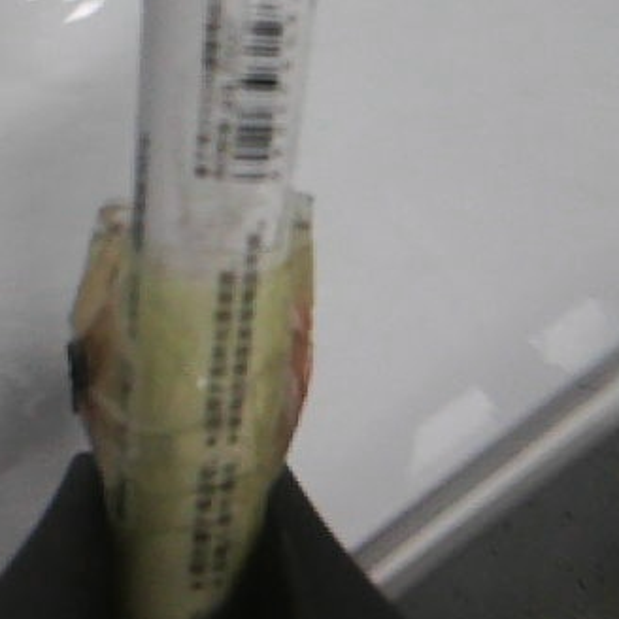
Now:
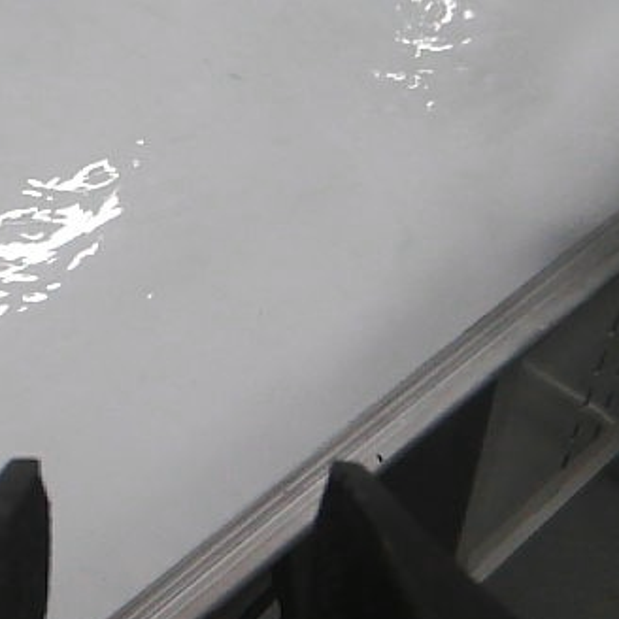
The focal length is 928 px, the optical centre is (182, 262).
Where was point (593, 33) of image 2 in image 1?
out of view
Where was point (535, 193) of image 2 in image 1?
out of view
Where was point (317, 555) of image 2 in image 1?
on the gripper
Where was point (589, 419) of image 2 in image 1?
out of view
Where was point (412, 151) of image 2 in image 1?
out of view
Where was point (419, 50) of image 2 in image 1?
out of view
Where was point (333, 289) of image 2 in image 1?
out of view
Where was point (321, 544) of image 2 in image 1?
on the gripper
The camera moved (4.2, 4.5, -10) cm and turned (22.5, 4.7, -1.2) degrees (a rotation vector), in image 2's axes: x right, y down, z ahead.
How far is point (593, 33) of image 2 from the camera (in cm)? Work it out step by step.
In image 1: out of view, so can't triangulate
Estimated depth ≈ 36.0 cm
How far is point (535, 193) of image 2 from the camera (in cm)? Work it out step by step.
In image 1: out of view, so can't triangulate
Estimated depth ≈ 34.9 cm
